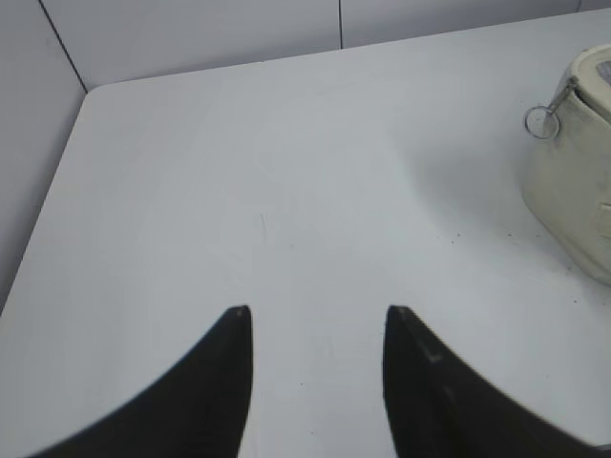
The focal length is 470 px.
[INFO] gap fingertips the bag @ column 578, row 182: 33 cm
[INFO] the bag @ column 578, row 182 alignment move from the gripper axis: right: 21 cm; down: 4 cm
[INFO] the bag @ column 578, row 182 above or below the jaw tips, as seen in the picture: above
